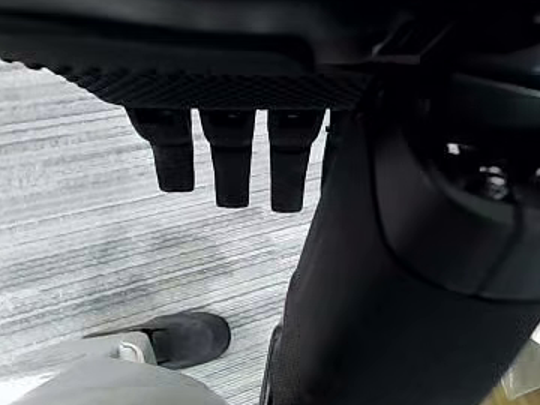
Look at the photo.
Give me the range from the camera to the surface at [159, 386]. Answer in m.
0.118
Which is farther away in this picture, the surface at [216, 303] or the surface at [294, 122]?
surface at [216, 303]
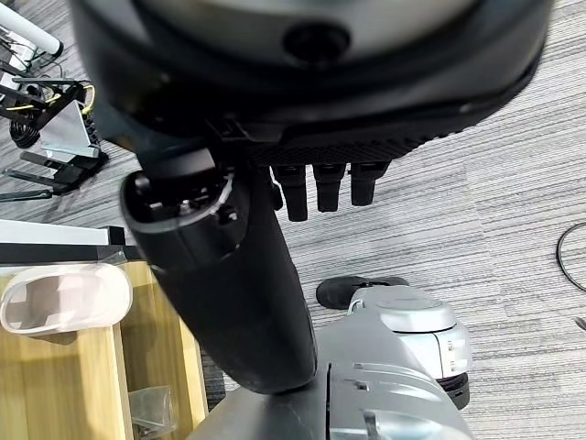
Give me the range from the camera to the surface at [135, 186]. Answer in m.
0.060
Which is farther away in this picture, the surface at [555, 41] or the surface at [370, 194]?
surface at [555, 41]
